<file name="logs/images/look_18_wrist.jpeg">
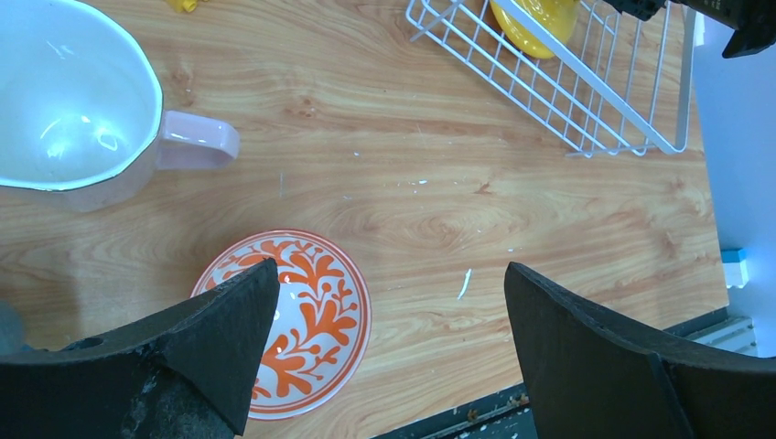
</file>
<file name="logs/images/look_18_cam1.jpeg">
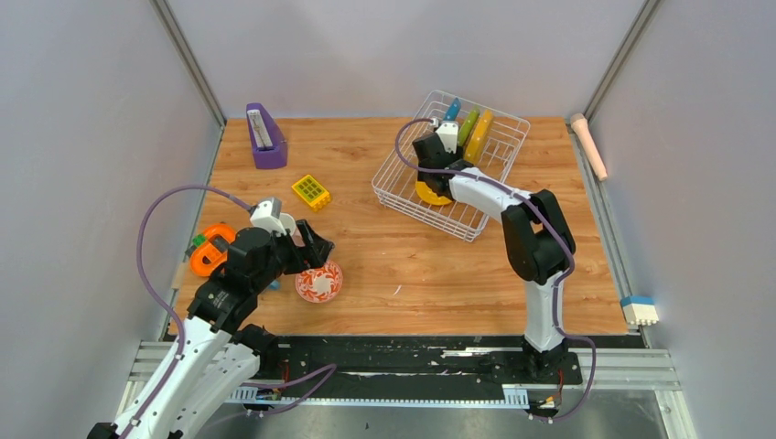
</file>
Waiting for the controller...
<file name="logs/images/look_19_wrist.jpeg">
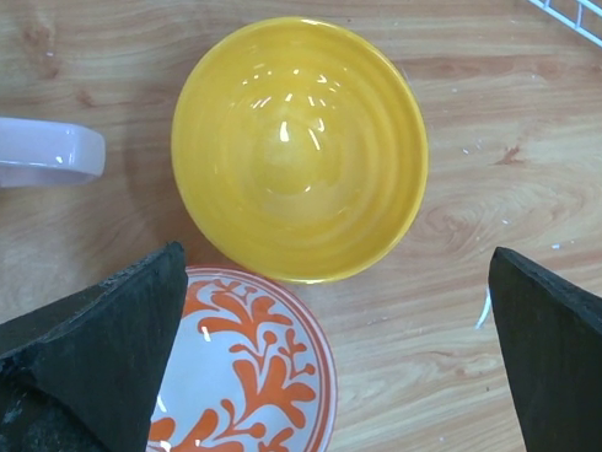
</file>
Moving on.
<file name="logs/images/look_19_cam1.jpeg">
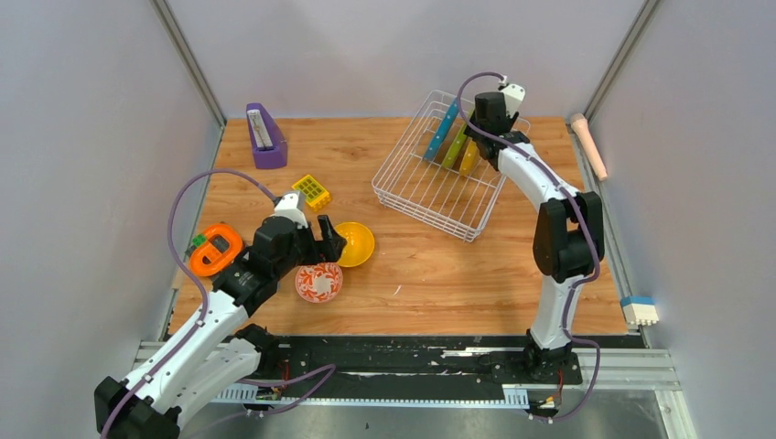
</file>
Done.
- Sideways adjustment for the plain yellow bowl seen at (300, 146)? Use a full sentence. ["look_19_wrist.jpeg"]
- Centering the tool tip on the plain yellow bowl seen at (300, 146) calls for a sideways translation of 2.1 centimeters to the left.
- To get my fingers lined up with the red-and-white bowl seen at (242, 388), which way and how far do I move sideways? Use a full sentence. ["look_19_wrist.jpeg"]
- The side-to-side move that centers the gripper on the red-and-white bowl seen at (242, 388) is 4.8 centimeters to the left.
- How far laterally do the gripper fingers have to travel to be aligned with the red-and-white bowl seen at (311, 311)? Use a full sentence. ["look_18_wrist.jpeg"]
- Relative to the jaws, the side-to-side position of the red-and-white bowl seen at (311, 311) is 6.0 centimeters to the left.
